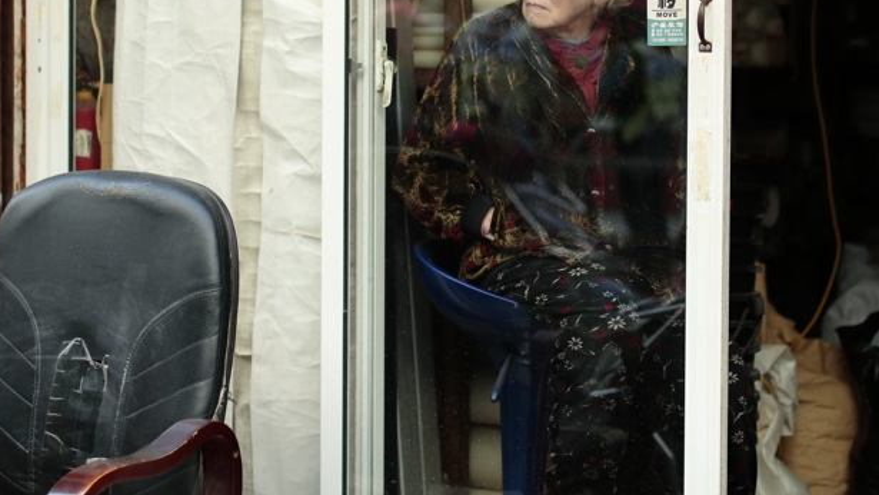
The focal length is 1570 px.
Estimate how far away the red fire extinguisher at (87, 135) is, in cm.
429.7
